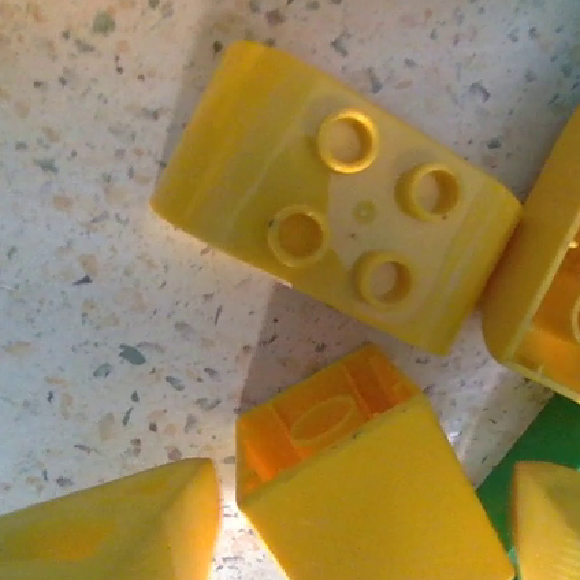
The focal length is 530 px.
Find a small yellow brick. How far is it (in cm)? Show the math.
Position in the image: (356, 499)
Opposite edges: (272, 555), (456, 459)
Span in pixels = √((456 - 272)² + (555 - 459)²) = 208 px
True span ≈ 3.1 cm
Distance = focal length × true span / span in pixels = 530 × 3.1 / 208 = 7.9 cm
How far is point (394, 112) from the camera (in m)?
0.10
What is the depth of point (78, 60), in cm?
9.0
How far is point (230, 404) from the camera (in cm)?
10.5
